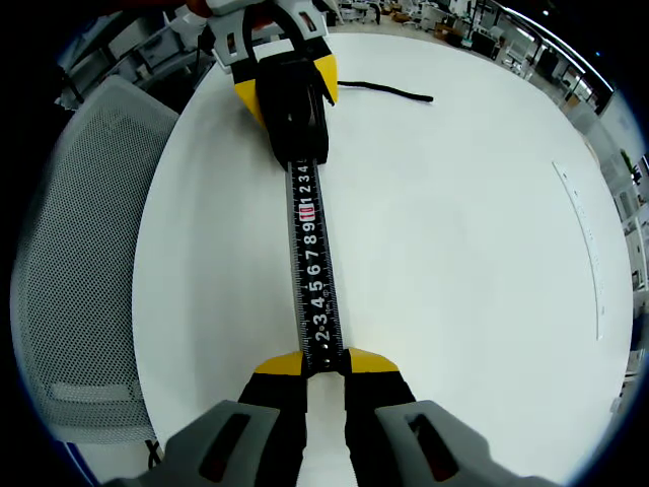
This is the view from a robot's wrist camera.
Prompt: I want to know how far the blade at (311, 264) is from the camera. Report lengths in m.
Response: Approximately 0.127m

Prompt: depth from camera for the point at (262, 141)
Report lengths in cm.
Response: Approximately 18.2cm

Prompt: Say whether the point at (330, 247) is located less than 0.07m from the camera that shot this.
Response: Nope

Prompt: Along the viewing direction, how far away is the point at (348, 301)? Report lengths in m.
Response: Approximately 0.135m

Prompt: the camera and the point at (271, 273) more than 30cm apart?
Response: Nope

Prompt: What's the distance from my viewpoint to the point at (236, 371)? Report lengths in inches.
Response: Approximately 4.8in

